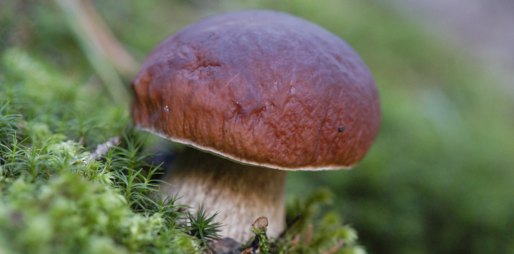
how far away is the brown mushroom cap located at column 259, row 93 from the camera in this shot
A. 5.7 centimetres B. 8.0 centimetres C. 15.8 centimetres D. 11.2 centimetres

D

What's the distance to point column 161, row 103 from the camera position?
A. 17.7 centimetres B. 12.0 centimetres

B

Range to the mushroom stem located at column 229, row 192?
A. 38.9 centimetres B. 8.3 centimetres C. 23.2 centimetres D. 13.8 centimetres

D

